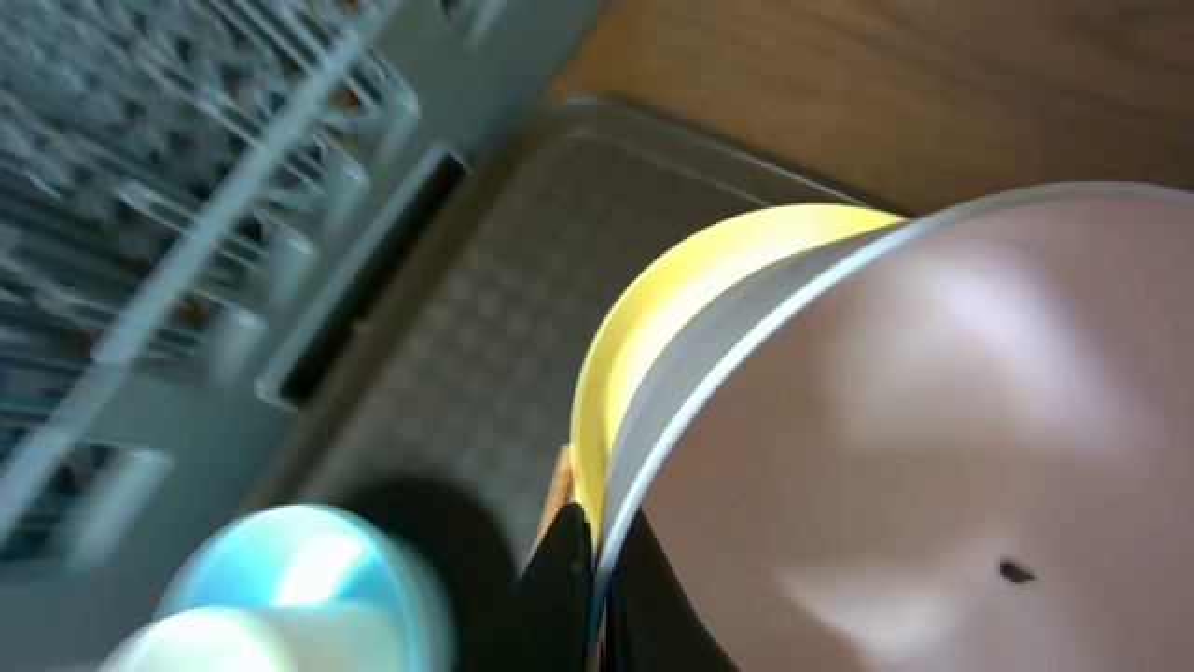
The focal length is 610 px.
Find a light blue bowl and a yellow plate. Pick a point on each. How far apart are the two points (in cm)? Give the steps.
Light blue bowl: pixel (301, 553), depth ≈ 26.2 cm
Yellow plate: pixel (728, 251), depth ≈ 25.8 cm
Offset across the image ≈ 22.7 cm
Depth offset = 26.2 − 25.8 = 0.4 cm
Straight-line distance = √(offset across the image² + depth offset²) = √(22.7² + 0.4²) = 22.7 cm
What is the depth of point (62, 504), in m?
0.234
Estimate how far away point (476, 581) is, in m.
0.263
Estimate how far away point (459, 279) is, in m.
0.306
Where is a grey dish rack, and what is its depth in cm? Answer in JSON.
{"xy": [176, 187], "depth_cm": 35.8}
